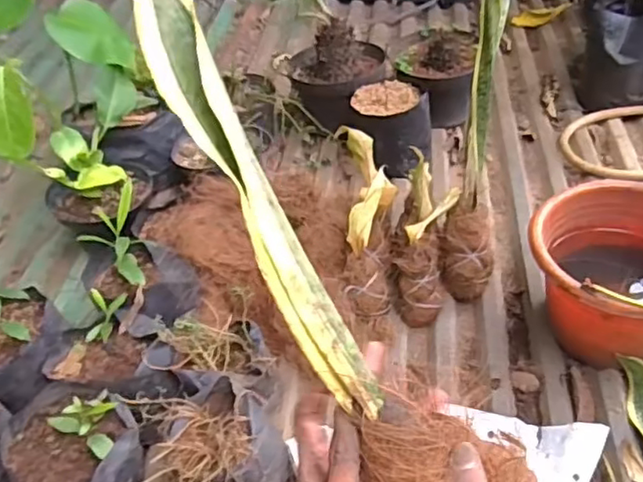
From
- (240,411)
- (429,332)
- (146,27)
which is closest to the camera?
(146,27)

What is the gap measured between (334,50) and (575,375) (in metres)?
0.815

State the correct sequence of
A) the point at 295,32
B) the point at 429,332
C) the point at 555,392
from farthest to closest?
the point at 295,32
the point at 429,332
the point at 555,392

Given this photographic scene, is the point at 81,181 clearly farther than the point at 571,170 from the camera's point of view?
No

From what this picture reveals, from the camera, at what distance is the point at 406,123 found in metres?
1.242

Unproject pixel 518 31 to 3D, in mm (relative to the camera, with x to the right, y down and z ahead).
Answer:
(567, -601, 1773)

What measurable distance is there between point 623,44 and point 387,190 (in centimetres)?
69.7

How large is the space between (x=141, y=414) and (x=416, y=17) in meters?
1.485

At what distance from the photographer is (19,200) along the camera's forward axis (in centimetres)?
134.8

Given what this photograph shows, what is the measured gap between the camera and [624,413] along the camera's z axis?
830 mm

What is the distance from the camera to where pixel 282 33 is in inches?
73.41

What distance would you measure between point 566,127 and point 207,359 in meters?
0.962

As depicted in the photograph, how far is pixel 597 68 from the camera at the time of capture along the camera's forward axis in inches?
54.98

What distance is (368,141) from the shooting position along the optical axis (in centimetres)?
104.1

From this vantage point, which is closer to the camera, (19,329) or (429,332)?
(19,329)

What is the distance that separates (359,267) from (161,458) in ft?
1.274

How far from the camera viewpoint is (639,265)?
3.114 feet

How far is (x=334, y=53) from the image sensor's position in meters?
1.322

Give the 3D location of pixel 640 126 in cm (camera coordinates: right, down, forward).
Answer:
(72.0, -26.1, 134.4)

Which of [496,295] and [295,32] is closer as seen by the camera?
[496,295]

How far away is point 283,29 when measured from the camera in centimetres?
188.2

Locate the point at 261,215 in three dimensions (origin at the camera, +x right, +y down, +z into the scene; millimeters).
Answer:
(-33, -14, 368)

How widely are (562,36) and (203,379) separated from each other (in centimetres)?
145.1
